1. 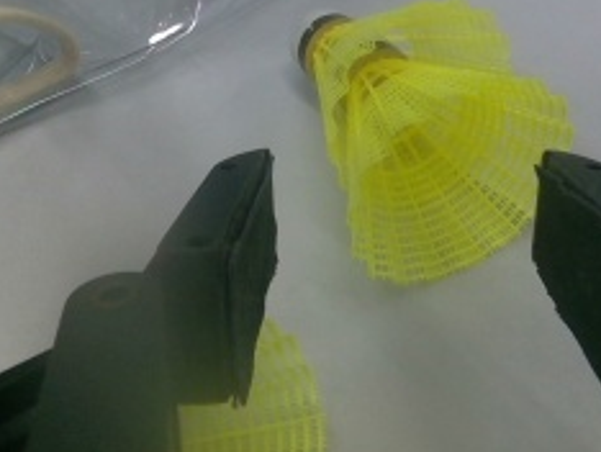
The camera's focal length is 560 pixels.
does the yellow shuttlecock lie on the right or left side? right
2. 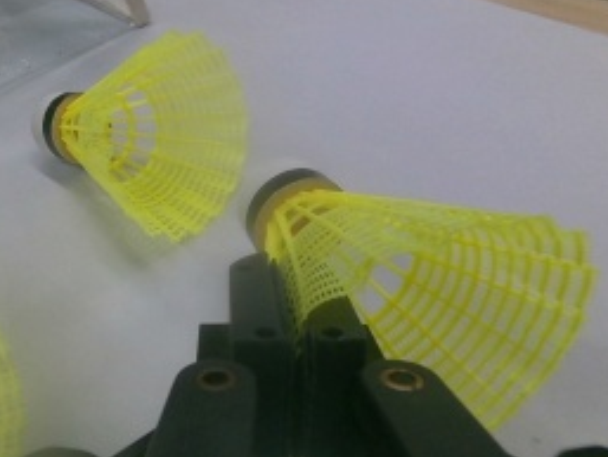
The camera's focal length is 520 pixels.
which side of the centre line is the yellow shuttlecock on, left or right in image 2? left
